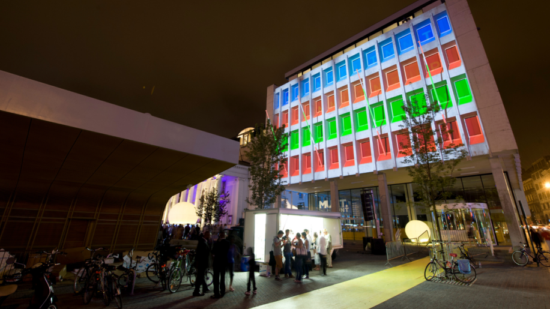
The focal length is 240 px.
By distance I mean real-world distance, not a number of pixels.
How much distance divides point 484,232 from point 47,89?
2281cm

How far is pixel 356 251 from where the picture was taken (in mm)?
20105

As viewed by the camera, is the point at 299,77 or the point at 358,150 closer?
the point at 358,150

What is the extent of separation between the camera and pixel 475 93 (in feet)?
58.1

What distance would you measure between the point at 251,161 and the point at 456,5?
2219 cm

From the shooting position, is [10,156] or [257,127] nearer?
[10,156]

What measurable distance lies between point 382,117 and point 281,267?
1777 centimetres

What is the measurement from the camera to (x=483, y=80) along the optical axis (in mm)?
17540

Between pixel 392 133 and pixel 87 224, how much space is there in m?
22.6

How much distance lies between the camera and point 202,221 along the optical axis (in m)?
40.2

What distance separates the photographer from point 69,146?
7.65 m

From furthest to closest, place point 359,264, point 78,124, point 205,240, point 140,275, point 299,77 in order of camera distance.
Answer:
1. point 299,77
2. point 359,264
3. point 140,275
4. point 205,240
5. point 78,124

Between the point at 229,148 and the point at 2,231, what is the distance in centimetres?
974

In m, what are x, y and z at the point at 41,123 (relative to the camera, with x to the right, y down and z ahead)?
(-6.08, -0.80, 6.51)

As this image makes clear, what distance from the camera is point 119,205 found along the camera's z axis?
1290cm

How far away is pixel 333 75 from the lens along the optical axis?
2735 cm

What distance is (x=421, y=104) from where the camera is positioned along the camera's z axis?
66.7ft

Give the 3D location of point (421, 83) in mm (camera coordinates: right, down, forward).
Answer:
(12991, -6308, 20446)

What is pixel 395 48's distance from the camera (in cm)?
2284

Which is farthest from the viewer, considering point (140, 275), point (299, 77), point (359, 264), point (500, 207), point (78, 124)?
point (299, 77)

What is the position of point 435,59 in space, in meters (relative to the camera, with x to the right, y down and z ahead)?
(14.42, -8.50, 20.65)

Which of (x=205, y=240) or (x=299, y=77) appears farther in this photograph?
(x=299, y=77)

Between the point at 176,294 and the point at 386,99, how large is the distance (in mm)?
22322
